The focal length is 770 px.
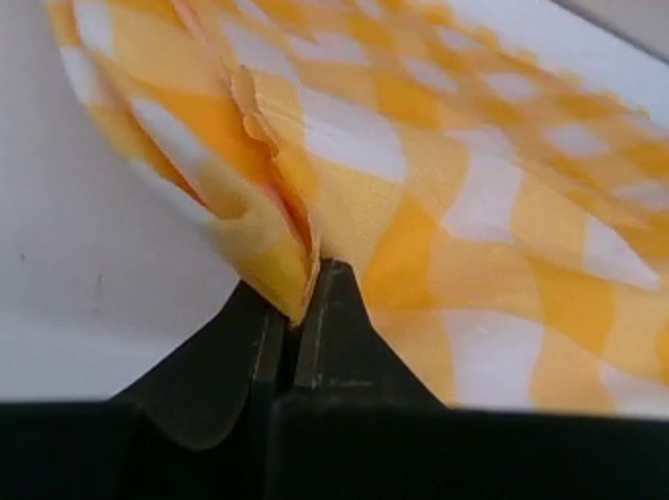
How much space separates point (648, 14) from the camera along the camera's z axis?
2.277 ft

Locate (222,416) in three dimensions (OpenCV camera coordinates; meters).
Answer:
(-0.011, 0.016, 0.076)

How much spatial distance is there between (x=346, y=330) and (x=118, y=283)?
357 mm

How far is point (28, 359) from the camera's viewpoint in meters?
0.41

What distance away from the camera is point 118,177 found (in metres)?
0.44

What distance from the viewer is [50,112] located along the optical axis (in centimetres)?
41.9

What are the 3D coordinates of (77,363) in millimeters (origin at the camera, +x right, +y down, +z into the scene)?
(-140, 62, 425)

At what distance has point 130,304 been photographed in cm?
44.4

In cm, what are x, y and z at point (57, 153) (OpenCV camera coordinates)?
(-15.2, -5.3, 41.9)

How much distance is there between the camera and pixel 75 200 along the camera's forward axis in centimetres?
42.4

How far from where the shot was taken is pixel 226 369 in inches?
3.60

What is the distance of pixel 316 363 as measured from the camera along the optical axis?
9.3cm

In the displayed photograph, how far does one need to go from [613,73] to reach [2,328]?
1.933 ft

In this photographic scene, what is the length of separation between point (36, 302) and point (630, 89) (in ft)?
1.94

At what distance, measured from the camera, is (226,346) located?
0.10m

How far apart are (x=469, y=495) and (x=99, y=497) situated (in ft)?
0.07
